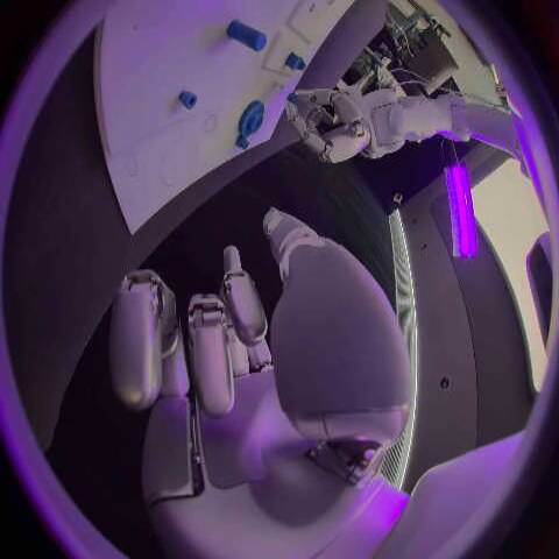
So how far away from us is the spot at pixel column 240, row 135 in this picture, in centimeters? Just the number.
24.7

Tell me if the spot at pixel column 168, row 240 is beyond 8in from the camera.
yes

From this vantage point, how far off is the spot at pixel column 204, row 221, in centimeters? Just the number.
33.0

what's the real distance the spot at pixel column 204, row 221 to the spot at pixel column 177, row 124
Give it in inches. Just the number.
8.6

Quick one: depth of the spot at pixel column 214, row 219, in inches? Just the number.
13.7

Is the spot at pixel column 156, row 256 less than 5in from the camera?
no

